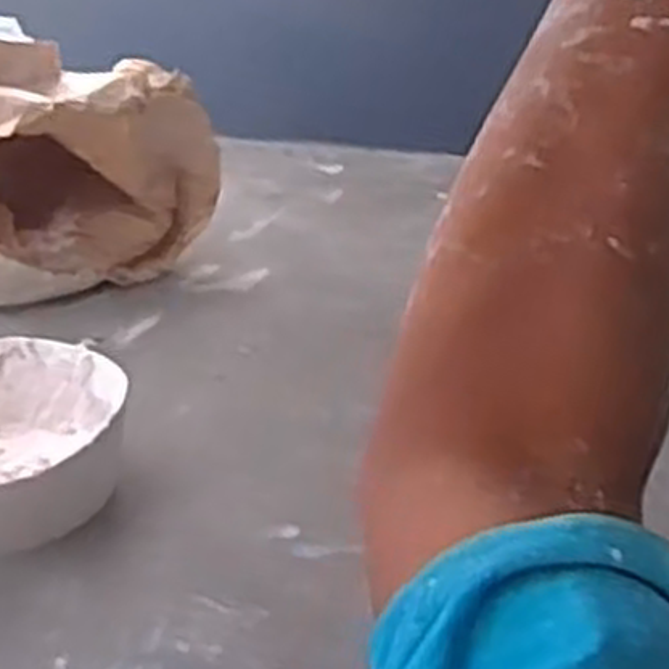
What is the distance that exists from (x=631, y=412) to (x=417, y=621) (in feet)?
0.315

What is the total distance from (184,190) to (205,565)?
0.457 m

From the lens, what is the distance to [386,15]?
1.451 m

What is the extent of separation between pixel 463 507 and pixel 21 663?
1.056ft

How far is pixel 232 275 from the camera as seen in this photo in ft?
3.671

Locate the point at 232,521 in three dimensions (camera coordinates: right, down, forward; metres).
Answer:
(-0.063, 0.114, 0.761)

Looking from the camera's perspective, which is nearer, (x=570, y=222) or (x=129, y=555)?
(x=570, y=222)

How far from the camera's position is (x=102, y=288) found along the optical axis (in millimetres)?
1073

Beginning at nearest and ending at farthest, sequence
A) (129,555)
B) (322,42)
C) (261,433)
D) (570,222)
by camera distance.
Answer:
(570,222) → (129,555) → (261,433) → (322,42)

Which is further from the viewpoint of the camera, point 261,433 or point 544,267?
point 261,433

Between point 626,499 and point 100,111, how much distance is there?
0.670m

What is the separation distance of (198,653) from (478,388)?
31.1cm

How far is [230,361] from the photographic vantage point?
0.984 metres

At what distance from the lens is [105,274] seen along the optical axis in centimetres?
107.1

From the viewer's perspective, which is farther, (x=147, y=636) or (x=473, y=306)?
(x=147, y=636)

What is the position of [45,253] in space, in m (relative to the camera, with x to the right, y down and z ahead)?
(-0.247, -0.069, 1.042)

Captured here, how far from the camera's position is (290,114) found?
5.003 ft

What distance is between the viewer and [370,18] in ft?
4.775

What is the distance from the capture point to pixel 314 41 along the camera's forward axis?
148.2 centimetres

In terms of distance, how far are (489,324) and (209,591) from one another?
1.153ft

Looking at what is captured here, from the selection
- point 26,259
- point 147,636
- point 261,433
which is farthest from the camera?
point 26,259

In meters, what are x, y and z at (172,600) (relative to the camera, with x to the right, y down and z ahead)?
(-0.090, 0.147, 0.688)

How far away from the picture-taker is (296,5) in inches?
57.55
